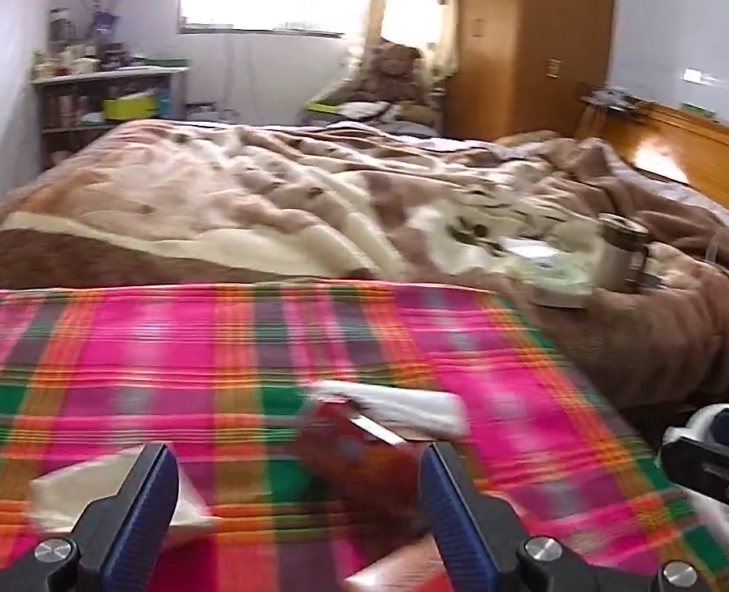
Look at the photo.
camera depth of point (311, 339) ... 411 millimeters
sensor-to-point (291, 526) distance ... 248 millimeters
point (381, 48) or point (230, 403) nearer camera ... Point (230, 403)
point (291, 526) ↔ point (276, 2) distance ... 2694 millimeters
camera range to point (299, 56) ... 2452 millimeters
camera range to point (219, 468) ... 274 millimeters
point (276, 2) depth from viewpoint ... 2300 millimeters
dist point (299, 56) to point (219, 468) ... 2602 millimeters
